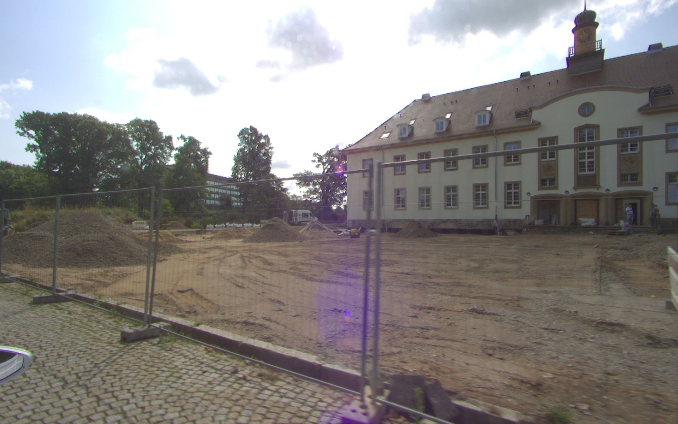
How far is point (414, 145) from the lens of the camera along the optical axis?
128ft

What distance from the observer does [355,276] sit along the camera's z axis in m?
11.2

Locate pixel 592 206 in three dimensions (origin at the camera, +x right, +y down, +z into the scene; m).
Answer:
(22.38, -0.98, 30.62)

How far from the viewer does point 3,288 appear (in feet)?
25.4

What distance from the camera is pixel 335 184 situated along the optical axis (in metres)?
77.5

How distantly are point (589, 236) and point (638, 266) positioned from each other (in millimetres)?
15149

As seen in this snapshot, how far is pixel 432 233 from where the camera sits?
30.8 metres

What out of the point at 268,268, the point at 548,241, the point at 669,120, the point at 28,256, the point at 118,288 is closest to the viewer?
the point at 118,288

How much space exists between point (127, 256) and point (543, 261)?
17.3 meters

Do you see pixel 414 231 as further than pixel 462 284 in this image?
Yes

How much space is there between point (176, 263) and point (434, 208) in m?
29.1

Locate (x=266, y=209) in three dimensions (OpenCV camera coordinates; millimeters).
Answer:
(-15034, -1698, 71180)

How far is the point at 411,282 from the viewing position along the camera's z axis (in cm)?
1005

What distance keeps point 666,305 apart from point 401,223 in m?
33.5

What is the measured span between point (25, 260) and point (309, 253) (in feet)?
40.7

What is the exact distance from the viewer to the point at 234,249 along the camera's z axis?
2119cm

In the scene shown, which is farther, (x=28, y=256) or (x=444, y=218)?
(x=444, y=218)

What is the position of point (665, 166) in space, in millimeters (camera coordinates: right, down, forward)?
(25726, -3967, 27367)

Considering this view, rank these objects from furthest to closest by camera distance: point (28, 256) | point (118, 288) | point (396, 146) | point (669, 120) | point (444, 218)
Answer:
point (396, 146) → point (444, 218) → point (669, 120) → point (28, 256) → point (118, 288)

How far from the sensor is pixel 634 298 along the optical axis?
7.45m

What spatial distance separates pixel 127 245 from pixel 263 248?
8029 mm

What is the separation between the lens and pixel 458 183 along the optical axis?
120 feet

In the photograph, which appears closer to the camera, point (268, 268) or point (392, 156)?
point (268, 268)
